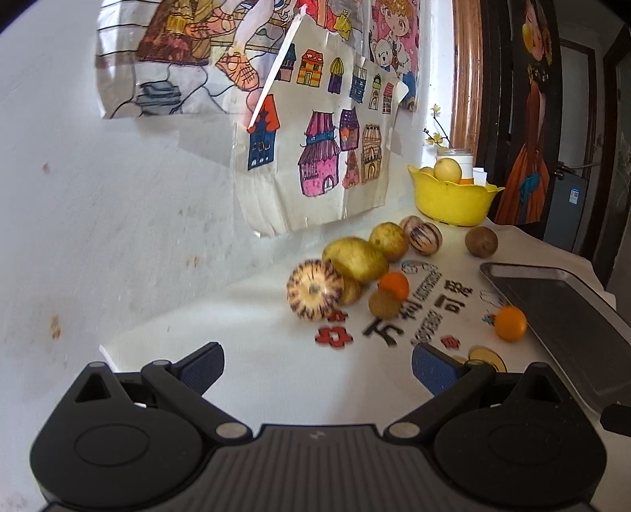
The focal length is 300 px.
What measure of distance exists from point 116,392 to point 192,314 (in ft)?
0.61

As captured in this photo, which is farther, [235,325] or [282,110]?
[282,110]

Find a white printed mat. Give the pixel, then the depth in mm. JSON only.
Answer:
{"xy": [275, 372], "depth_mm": 195}

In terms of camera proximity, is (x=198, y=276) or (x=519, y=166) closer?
(x=198, y=276)

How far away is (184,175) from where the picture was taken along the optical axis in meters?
0.23

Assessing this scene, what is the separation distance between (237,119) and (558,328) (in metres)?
0.41

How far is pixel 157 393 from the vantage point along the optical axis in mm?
71

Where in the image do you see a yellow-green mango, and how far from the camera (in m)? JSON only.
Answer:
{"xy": [355, 258], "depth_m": 0.286}

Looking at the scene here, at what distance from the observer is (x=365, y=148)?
0.44m

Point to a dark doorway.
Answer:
(589, 137)

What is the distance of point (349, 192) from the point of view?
1.402 feet

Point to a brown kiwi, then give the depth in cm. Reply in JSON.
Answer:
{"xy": [383, 304], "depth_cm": 25.7}

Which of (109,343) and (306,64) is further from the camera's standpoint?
(306,64)

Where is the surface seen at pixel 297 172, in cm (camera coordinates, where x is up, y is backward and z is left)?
(10.0, -34.1, 2.1)

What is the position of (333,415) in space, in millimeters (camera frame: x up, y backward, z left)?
(-99, -164, -11)

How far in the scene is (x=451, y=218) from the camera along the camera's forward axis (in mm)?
550

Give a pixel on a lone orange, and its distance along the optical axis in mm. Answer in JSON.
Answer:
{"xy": [510, 323], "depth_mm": 226}

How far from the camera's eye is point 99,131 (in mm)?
157

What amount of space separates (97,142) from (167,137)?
0.06m

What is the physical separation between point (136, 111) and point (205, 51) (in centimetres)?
8.3

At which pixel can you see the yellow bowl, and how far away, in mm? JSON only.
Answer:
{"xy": [452, 201], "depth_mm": 522}

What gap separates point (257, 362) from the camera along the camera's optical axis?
20.2cm

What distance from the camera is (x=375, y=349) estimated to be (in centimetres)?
22.3
